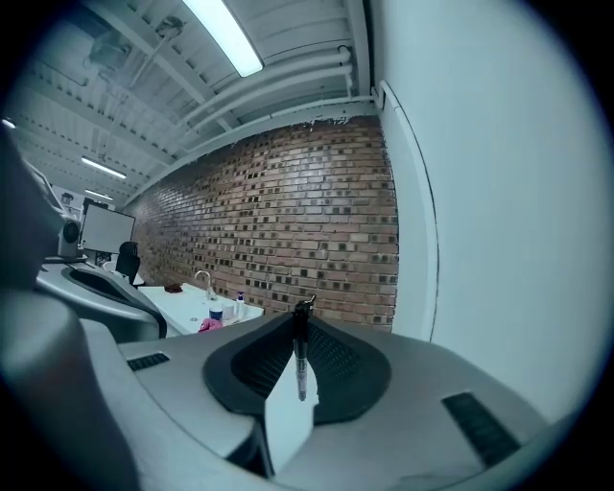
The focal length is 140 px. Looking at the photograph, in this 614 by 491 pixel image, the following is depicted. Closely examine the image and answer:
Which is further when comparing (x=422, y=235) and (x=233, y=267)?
(x=233, y=267)

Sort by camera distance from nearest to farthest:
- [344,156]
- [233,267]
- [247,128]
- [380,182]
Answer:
1. [380,182]
2. [344,156]
3. [233,267]
4. [247,128]

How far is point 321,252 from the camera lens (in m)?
0.91

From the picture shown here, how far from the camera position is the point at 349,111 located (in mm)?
1025

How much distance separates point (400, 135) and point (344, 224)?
61.5cm

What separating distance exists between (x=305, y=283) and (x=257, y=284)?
0.36m

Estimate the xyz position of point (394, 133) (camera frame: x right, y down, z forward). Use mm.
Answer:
(553, -680, 680)

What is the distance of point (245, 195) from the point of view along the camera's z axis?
46.36 inches

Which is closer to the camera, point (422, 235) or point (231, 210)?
point (422, 235)

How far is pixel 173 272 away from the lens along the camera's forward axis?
137.3cm

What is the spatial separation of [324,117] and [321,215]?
99.6 centimetres

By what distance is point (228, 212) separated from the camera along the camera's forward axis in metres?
1.20

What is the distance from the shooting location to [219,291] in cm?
110.7

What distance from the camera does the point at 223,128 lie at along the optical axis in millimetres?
1496

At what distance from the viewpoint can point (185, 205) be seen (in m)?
1.48

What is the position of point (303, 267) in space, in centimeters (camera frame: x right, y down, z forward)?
(-0.8, 14.7, 93.0)

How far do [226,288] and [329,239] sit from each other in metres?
0.91

